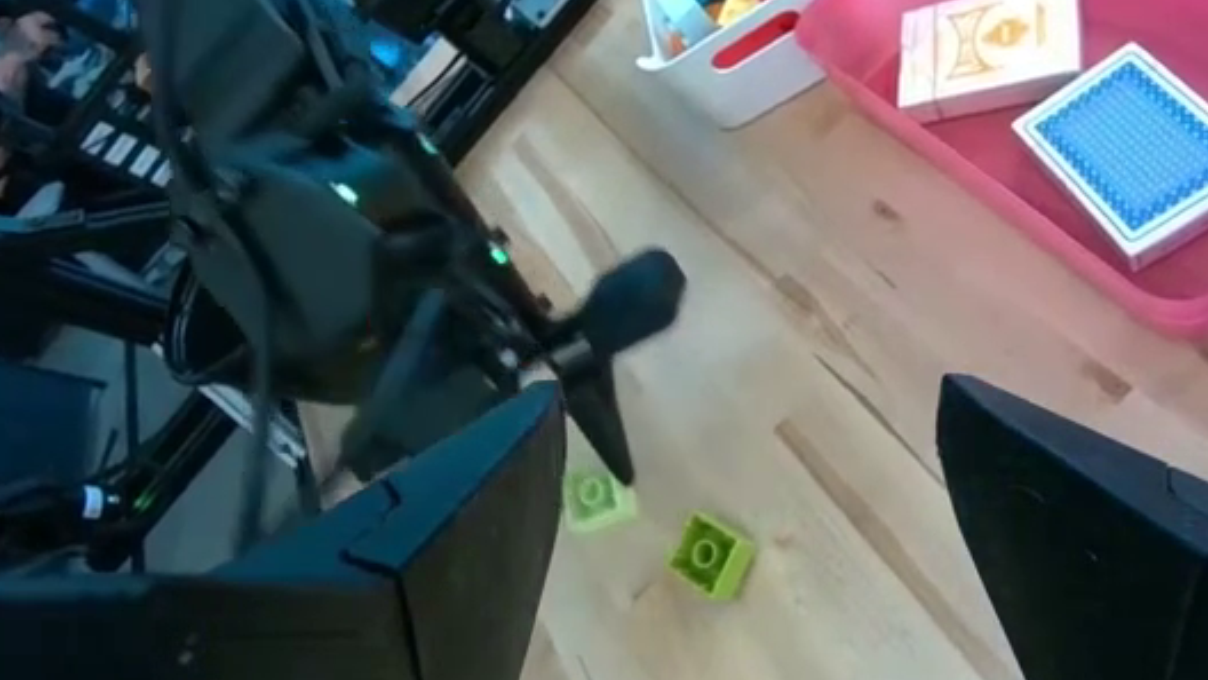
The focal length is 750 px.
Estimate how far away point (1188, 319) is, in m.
0.27
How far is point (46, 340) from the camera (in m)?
3.24
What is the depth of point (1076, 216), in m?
0.35
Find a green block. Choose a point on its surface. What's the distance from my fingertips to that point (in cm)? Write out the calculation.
Where the fingertips would meet: at (769, 419), depth ≈ 10.9 cm
Green block: at (717, 550), depth ≈ 36.9 cm
Forward = object depth - fingertip depth = 36.9 - 10.9 = 26.0 cm
Right of the fingertips ≈ 0.0 cm
Down from the fingertips ≈ 10.9 cm
Straight-line distance = √(forward² + right² + down²) = √(26.0² + 0.0² + 10.9²) = 28.2 cm
